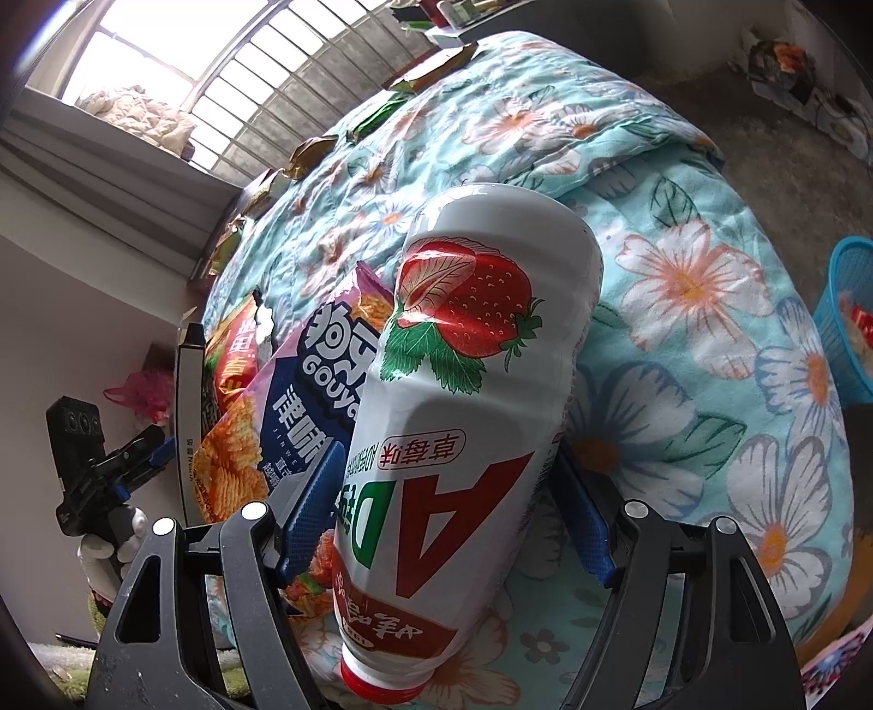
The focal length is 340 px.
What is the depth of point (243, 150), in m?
1.642
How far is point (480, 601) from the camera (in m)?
0.082
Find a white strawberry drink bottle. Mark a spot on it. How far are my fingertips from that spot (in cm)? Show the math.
Where the fingertips would meet: pixel (450, 451), depth ≈ 12.9 cm
White strawberry drink bottle: pixel (470, 404), depth ≈ 7.7 cm
Forward = object depth - fingertip depth = 7.7 - 12.9 = -5.2 cm
Right of the fingertips ≈ 0.4 cm
Down from the fingertips ≈ -2.6 cm
Total distance = √(forward² + right² + down²) = √((-5.2)² + 0.4² + (-2.6)²) = 5.8 cm
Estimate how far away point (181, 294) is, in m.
1.076
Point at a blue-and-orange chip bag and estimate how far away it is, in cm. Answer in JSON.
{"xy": [284, 415], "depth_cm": 16.6}
